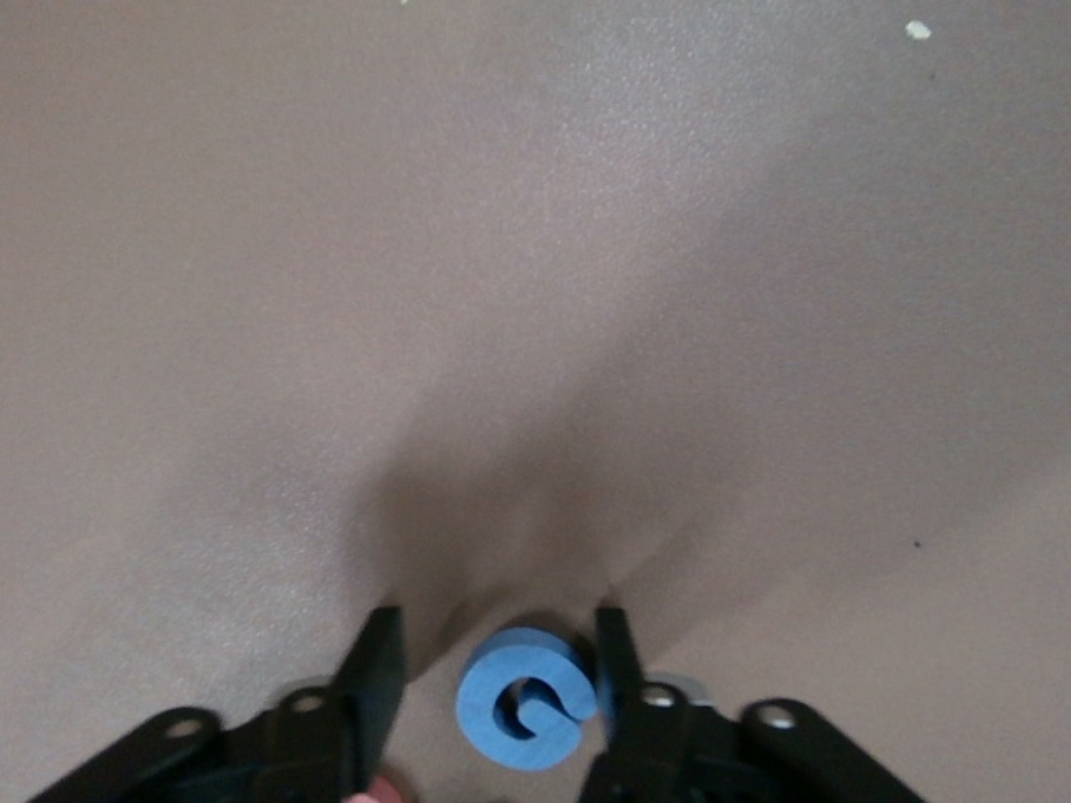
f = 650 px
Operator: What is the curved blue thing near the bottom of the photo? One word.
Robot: Letter
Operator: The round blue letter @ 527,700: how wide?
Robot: roughly 31mm
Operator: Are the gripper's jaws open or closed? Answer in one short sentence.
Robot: The gripper's jaws are open.
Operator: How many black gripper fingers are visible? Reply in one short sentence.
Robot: Two black gripper fingers are visible.
